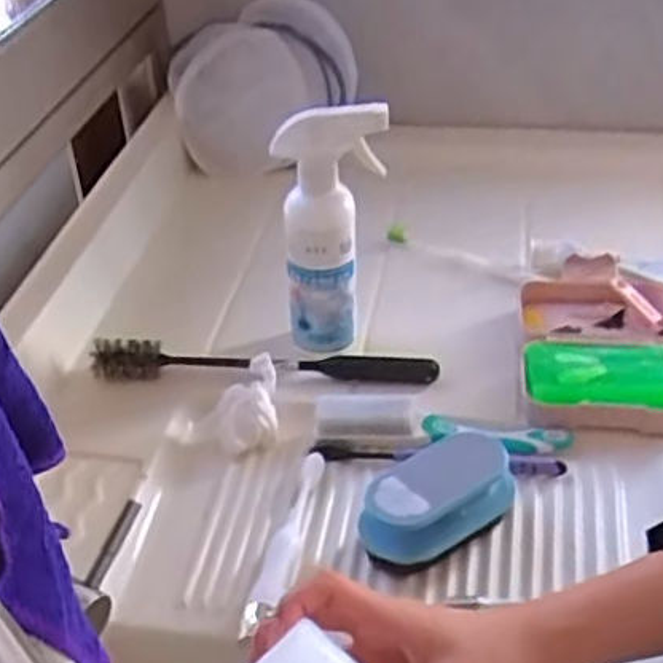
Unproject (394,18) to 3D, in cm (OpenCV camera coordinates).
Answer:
(7.8, -40.5, 125.9)

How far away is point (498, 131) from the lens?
3.611 feet

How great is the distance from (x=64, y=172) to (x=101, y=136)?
0.098 metres

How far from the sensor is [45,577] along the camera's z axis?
274 mm

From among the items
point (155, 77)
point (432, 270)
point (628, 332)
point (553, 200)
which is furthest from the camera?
point (155, 77)

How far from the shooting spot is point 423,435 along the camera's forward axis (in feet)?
2.227

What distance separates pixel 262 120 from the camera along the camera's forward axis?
105.9cm

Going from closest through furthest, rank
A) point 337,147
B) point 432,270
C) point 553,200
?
point 337,147
point 432,270
point 553,200

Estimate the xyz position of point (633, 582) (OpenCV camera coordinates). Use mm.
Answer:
(146, 123, 442)

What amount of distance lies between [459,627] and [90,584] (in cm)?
21.1

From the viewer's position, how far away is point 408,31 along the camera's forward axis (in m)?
1.284

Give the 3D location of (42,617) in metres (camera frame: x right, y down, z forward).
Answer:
(-0.091, 0.090, 0.271)

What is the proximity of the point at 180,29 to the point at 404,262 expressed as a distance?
421 millimetres

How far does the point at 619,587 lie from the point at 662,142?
2.373ft

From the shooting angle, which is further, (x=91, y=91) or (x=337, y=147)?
(x=91, y=91)

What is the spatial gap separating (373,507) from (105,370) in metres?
0.292

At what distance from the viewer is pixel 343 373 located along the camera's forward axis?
0.736 metres

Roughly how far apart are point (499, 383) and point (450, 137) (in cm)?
43.4

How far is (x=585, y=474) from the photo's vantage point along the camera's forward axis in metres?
0.656

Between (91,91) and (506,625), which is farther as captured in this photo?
(91,91)

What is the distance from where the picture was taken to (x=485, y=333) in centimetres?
79.5

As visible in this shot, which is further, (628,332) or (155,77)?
(155,77)

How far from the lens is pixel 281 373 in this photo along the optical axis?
0.747 m
